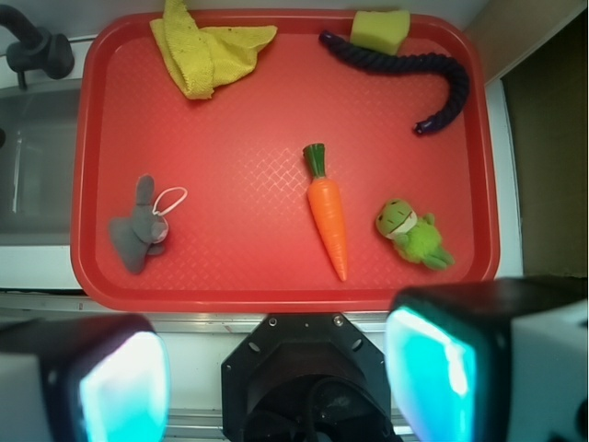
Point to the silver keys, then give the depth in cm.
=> I can't spot any silver keys.
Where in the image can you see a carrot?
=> x=327, y=210
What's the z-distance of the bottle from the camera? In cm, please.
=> This photo doesn't show any bottle.
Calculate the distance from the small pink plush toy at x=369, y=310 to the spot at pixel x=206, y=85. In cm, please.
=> I can't answer that: there isn't a small pink plush toy in the photo.
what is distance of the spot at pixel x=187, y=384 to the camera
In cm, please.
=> 28.7cm
